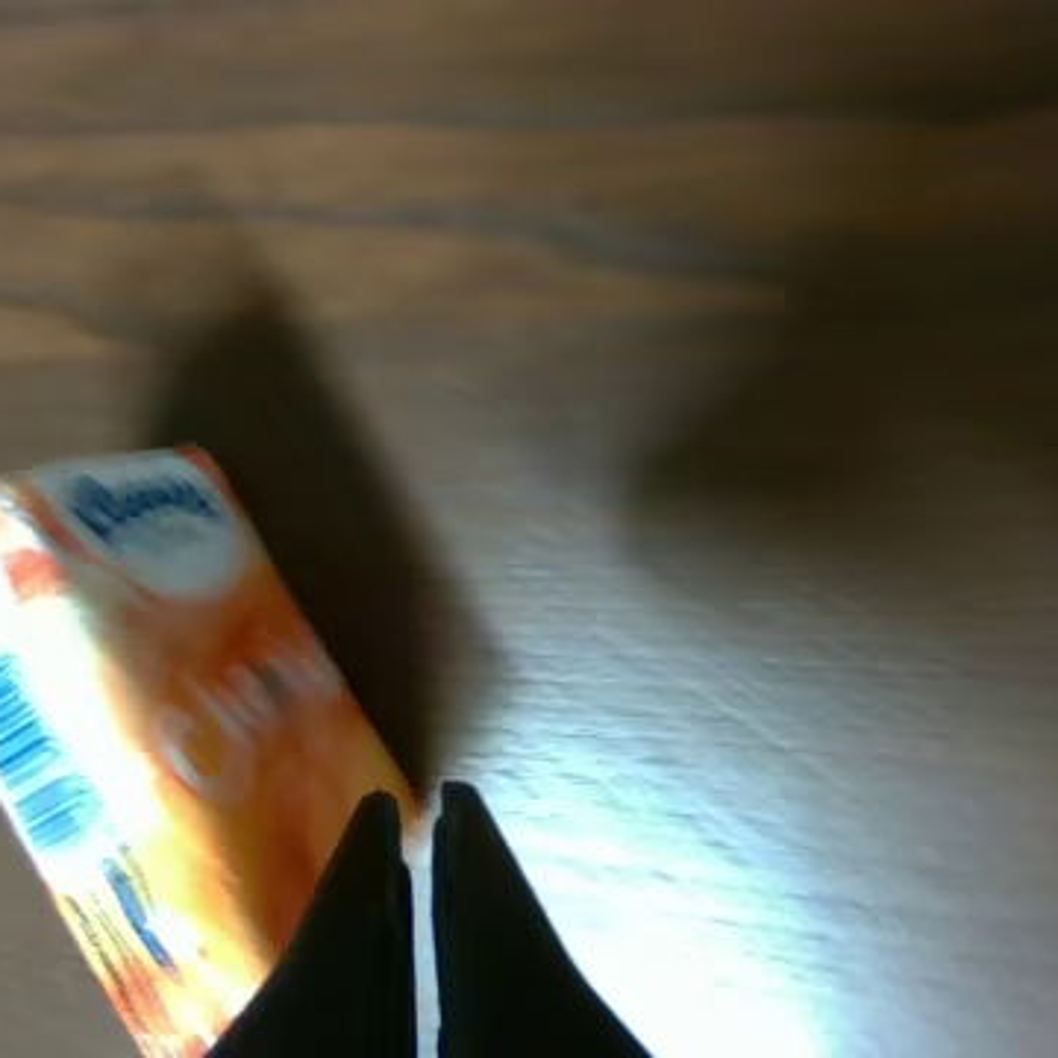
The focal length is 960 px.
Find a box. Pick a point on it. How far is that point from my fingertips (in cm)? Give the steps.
Where the fingertips would meet: pixel (398, 875), depth ≈ 9.5 cm
Box: pixel (177, 750), depth ≈ 11.4 cm
Ahead = object depth − fingertip depth = 11.4 − 9.5 = 1.9 cm
Right of the fingertips ≈ -2.6 cm
Down from the fingertips ≈ -0.8 cm
Straight-line distance = √(ahead² + right² + down²) = √(1.9² + (-2.6)² + (-0.8)²) = 3.3 cm
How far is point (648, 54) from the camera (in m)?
0.124
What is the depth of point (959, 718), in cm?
12.0
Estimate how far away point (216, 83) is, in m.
0.149
